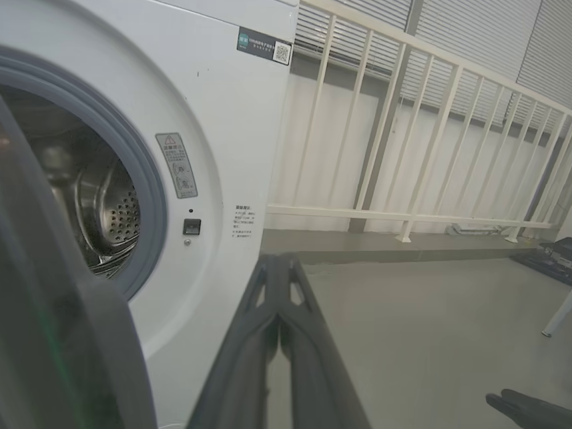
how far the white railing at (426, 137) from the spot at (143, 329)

approximately 1.42 meters

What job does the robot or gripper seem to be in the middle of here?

It seems to be working around an open washing machine, perhaps to load or unload laundry, though no clothes are visible.

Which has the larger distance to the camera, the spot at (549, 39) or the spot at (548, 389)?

the spot at (549, 39)

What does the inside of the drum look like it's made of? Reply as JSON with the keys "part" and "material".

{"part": "drum interior", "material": "shiny metal, likely stainless steel"}

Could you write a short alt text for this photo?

A gripper's view of an open front-loading appliance with a metal drum, beside a pale railing and a smooth grey floor.

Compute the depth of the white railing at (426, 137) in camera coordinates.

approximately 1.47 meters

